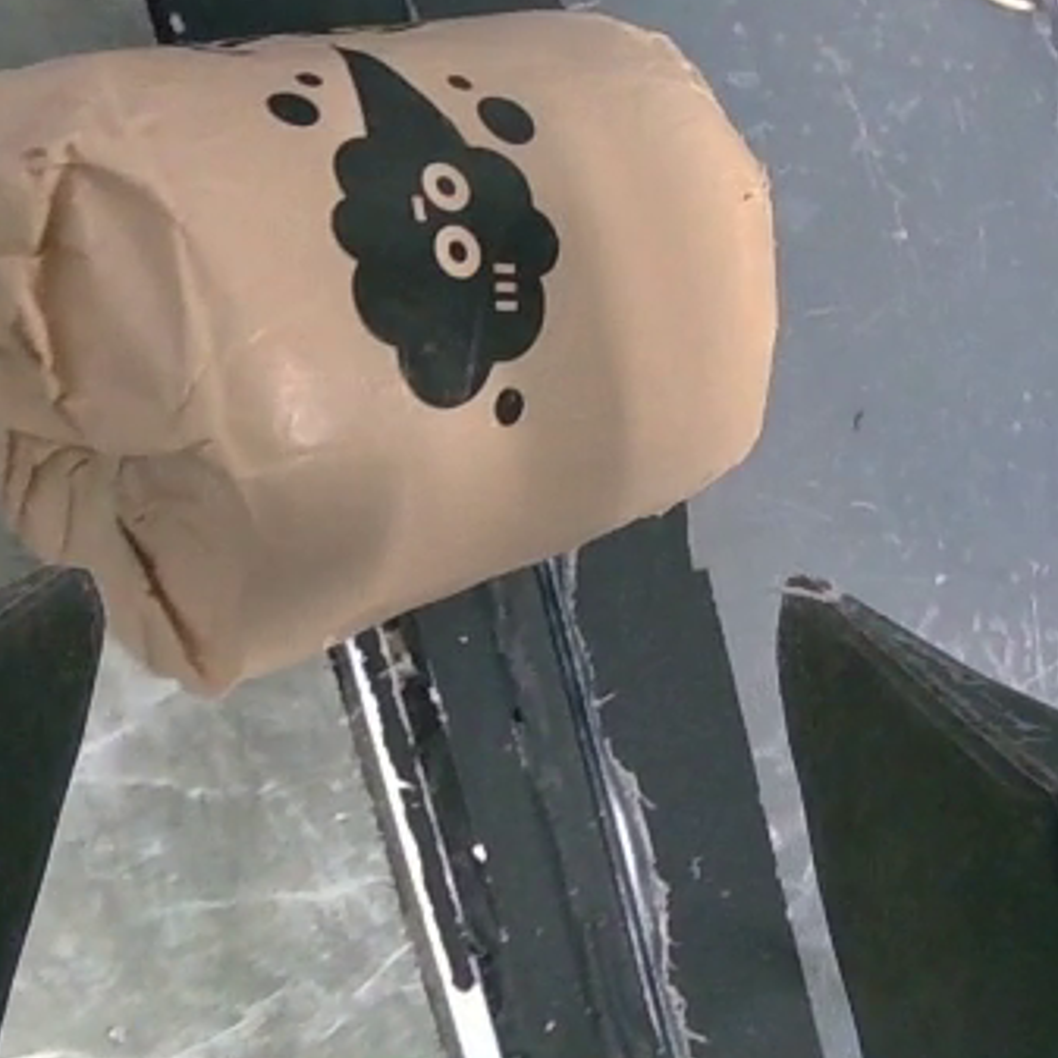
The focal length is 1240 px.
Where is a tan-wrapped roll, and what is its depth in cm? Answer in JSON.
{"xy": [343, 324], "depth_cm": 16.8}
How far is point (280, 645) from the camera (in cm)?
18.4
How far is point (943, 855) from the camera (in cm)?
10.0
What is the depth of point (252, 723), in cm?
27.1
